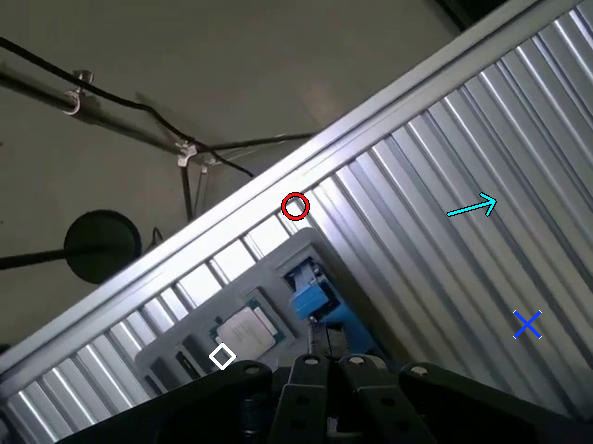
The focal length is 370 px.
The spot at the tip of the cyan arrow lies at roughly 34cm from the camera.
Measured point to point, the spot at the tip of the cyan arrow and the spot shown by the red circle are 18cm apart.
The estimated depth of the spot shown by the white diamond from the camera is 33cm.
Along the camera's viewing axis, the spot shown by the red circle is 34cm out.
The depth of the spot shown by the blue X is 34cm.
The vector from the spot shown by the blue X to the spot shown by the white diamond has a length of 28cm.
